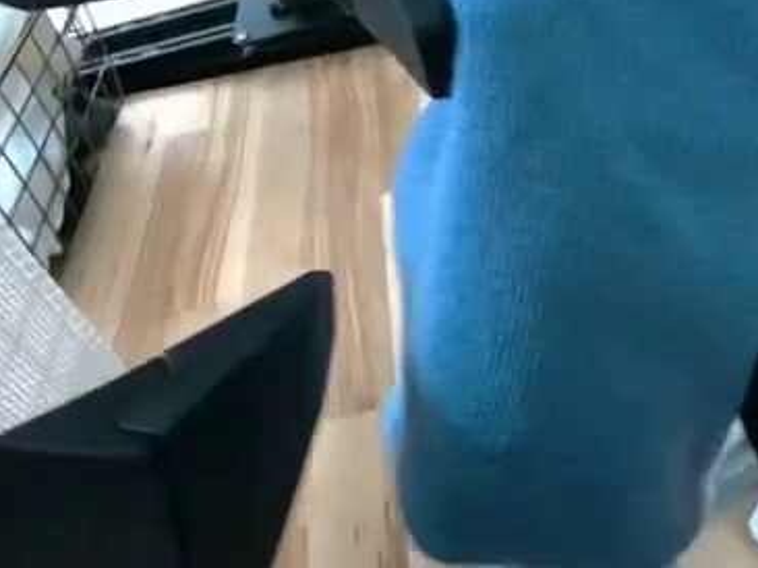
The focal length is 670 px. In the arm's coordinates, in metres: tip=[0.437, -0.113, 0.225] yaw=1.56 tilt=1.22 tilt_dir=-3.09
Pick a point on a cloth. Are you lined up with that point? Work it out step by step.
Cloth: at (630, 133)
Spot straight below the gripper: (528, 317)
Error right in the picture: about 0.016 m
Error up in the picture: about -0.012 m, after correcting for the viewing angle (in raw pixels, the point is above the landing spot)
Picture right, in the arm's axes = (cos(yaw), sin(yaw)) = (cos(1.56), sin(1.56)) = (0.011, 1.000)
Picture up, in the arm's axes = (-sin(yaw), cos(yaw)) = (-1.000, 0.011)
Move = error right * picture right + error up * picture up = 0.016 * (0.011, 1.000) + (-0.012) * (-1.000, 0.011) = (0.012, 0.016) m
New position = tip + move = (0.437, -0.113) + (0.012, 0.016) = (0.449, -0.097) m
Distance to move = sqrt(0.012^2 + 0.016^2) = 0.02000 m
Lined up (within 0.02 m)? 0.02000 >= 0.02, so no
